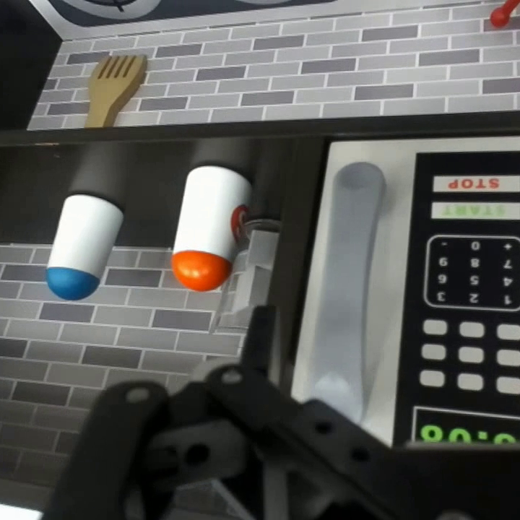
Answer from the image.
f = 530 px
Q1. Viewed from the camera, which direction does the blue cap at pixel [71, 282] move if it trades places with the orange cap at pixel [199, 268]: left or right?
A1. right

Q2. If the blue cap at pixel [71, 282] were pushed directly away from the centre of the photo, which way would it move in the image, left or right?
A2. left

